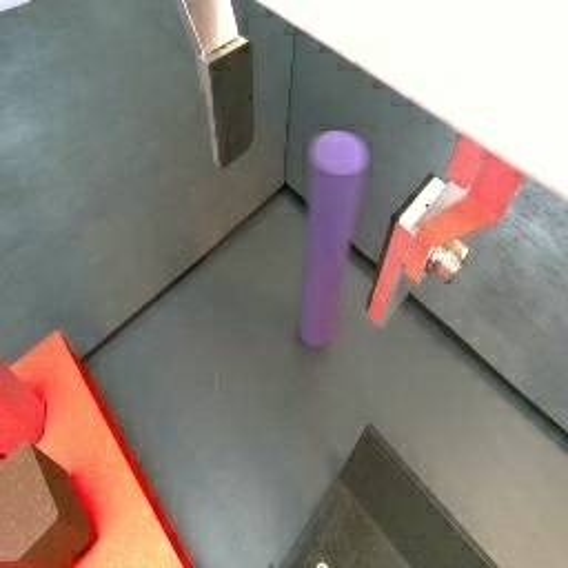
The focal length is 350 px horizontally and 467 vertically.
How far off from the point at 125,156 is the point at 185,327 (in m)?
0.130

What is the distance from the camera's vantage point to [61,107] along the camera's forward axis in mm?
291

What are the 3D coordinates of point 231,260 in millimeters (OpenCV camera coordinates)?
(-48, -20, 367)

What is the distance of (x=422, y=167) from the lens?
33.2cm

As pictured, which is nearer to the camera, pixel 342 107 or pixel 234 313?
pixel 234 313

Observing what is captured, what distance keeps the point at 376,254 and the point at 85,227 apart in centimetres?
27.3

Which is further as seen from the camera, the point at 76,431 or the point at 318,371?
the point at 318,371

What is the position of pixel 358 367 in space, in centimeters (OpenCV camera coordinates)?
(7.3, 5.4, 31.2)

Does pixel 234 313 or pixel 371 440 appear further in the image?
pixel 234 313

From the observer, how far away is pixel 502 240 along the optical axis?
0.979 ft

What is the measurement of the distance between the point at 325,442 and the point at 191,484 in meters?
0.107

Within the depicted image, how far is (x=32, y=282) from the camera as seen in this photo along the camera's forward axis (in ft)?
0.932

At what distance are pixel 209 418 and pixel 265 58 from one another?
0.296m

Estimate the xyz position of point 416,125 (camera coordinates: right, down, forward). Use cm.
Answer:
(13.5, -11.7, 33.5)

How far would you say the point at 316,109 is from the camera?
0.390m

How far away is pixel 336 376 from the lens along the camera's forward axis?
0.307m

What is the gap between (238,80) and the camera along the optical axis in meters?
0.128

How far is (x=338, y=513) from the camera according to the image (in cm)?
25.0

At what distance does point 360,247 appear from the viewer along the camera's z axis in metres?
0.360

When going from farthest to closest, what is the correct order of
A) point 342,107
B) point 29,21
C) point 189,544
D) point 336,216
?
1. point 342,107
2. point 29,21
3. point 189,544
4. point 336,216

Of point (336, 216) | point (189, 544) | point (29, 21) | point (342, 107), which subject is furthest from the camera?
point (342, 107)

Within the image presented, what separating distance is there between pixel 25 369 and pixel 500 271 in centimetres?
38.5

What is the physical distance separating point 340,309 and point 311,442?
0.104 m
